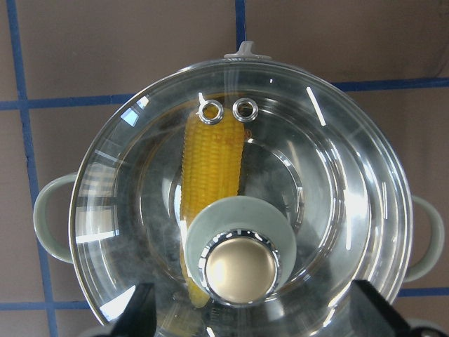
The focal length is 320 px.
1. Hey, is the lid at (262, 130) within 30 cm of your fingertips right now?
yes
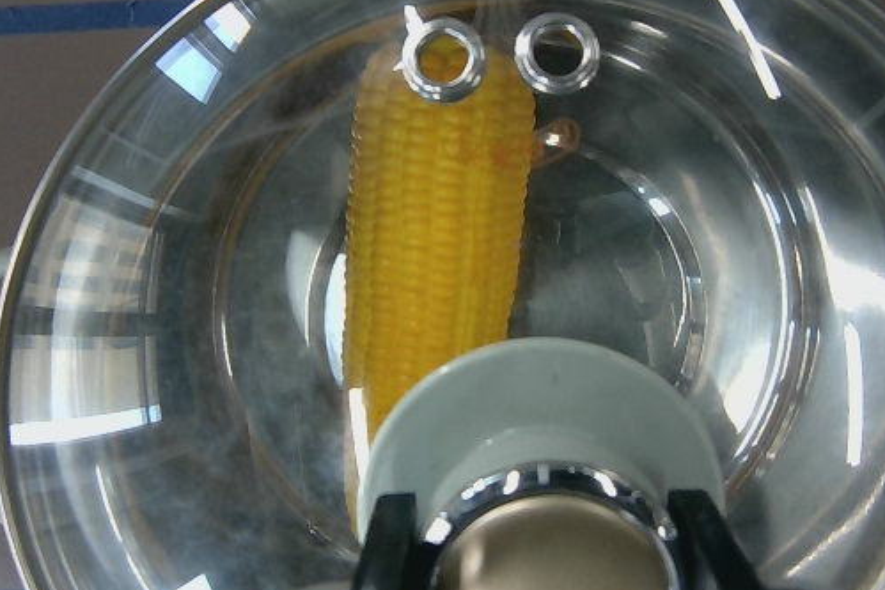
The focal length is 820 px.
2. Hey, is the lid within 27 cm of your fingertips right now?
yes
